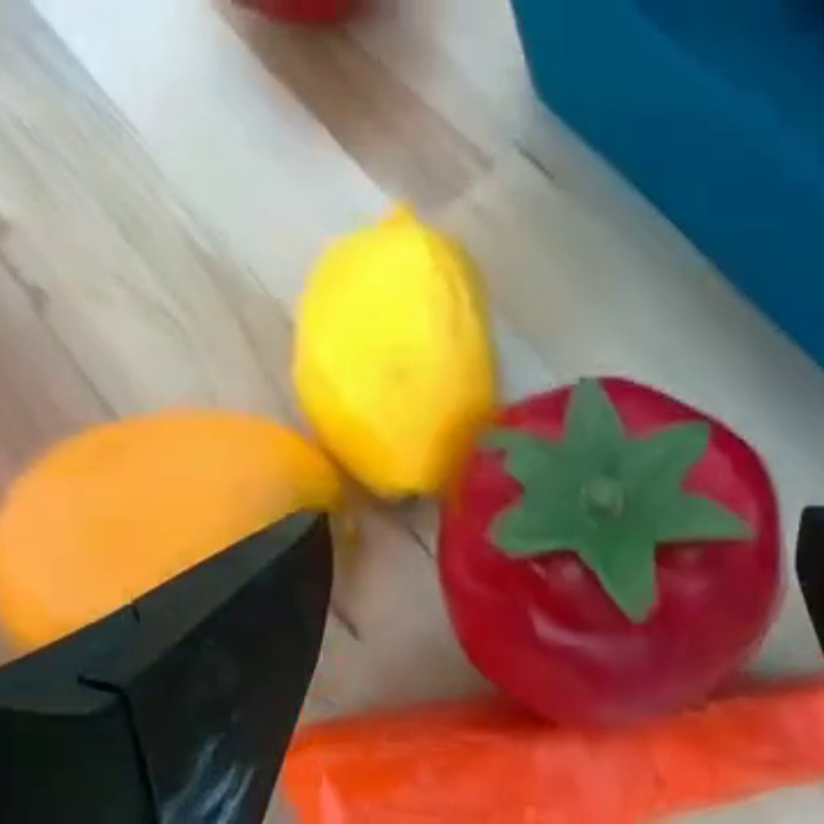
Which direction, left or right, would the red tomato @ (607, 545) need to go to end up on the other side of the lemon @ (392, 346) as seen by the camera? left
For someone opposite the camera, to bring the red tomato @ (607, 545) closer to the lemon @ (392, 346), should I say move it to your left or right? right
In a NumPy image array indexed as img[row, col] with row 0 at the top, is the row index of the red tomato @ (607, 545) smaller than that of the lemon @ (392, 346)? no
